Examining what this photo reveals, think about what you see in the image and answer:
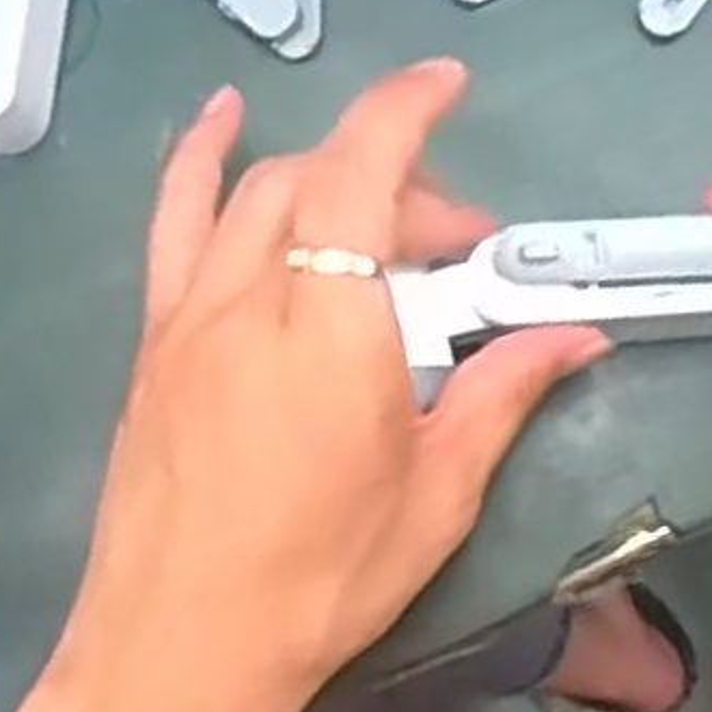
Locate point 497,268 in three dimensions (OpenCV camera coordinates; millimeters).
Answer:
(35, -22, 367)

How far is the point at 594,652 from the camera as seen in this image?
0.95 m

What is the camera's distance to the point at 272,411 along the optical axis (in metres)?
0.32

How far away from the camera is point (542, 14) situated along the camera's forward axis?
0.42 m

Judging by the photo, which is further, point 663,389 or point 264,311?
point 663,389

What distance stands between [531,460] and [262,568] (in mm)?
103

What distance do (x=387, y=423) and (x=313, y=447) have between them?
0.65 inches

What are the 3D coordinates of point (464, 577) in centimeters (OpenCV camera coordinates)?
(2.9, 5.8, 39.5)

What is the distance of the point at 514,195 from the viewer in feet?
1.42

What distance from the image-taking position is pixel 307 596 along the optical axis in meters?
0.32

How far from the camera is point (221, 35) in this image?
1.393 feet

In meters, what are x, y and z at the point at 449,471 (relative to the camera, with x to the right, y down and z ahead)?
(0.022, 0.026, 0.342)

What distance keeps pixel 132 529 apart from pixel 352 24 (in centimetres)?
16.6

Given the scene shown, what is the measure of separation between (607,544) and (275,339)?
0.13 meters

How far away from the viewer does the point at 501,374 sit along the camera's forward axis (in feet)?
1.17

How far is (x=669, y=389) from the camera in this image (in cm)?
39.7

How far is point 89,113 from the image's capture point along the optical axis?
1.408 feet

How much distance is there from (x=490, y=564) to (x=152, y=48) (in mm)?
177
